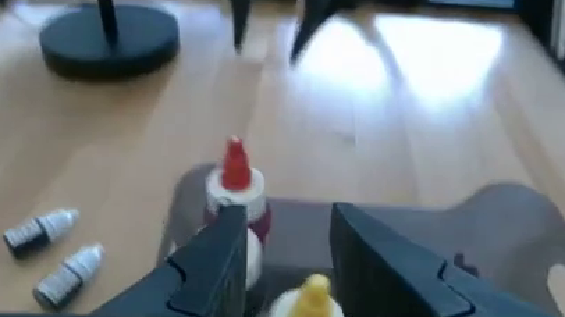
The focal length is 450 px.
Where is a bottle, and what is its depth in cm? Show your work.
Pixel: (235, 181)
Endpoints: (206, 188), (264, 191)
Apparent size = √((264 - 206)² + (191 - 188)²) = 58 px
Physical size ≈ 2.7 cm
Distance = focal length · physical size / apparent size = 450 · 2.7 / 58 = 20.9 cm
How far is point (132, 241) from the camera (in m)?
0.317
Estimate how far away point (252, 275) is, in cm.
18.7
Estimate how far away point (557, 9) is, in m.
0.566
